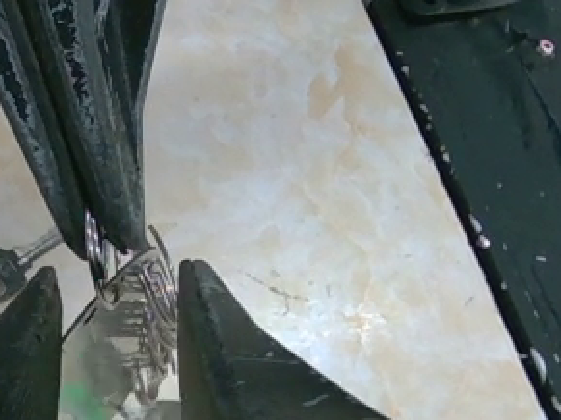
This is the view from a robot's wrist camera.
From the camera's point of view, is the spot at pixel (386, 343) or the spot at pixel (342, 403) farther away?
Options: the spot at pixel (342, 403) | the spot at pixel (386, 343)

the spot at pixel (386, 343)

Need to know if the spot at pixel (124, 76) is further from the camera than the spot at pixel (538, 328).
Options: Yes | No

No

How much distance separates the camera from the spot at pixel (347, 160)?
Options: 665 millimetres | 413 millimetres

413 millimetres

Find the distance between the spot at pixel (334, 280) and the camera.
Options: 180 millimetres | 801 millimetres | 1691 millimetres | 379 millimetres

379 millimetres

distance from the spot at pixel (334, 280) to the spot at pixel (124, 76)?
Options: 235 millimetres | 410 millimetres

235 millimetres

Can you tell how far the spot at pixel (253, 276) is from the camera?
Options: 174 millimetres | 371 millimetres

371 millimetres

Please compute the straight-line distance between the spot at pixel (342, 403) and the spot at pixel (347, 160).
Options: 325 millimetres | 227 millimetres

325 millimetres

